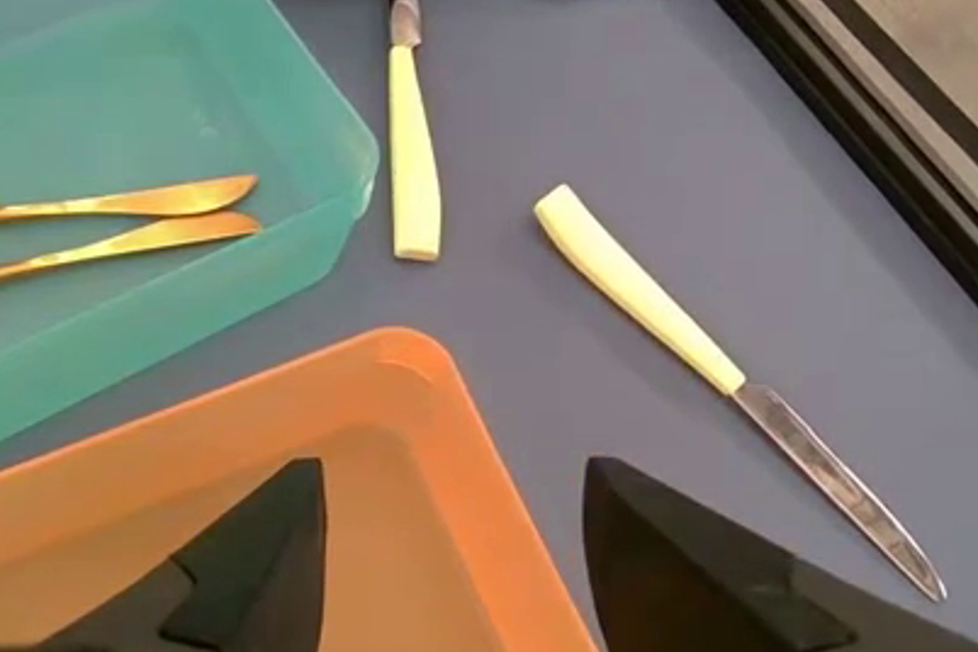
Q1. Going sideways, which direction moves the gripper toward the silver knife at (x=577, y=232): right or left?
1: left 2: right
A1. 2

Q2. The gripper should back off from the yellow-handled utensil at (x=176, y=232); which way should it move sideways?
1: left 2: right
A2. 2

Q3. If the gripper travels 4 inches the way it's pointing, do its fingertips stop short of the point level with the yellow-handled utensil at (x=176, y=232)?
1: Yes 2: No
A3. 1

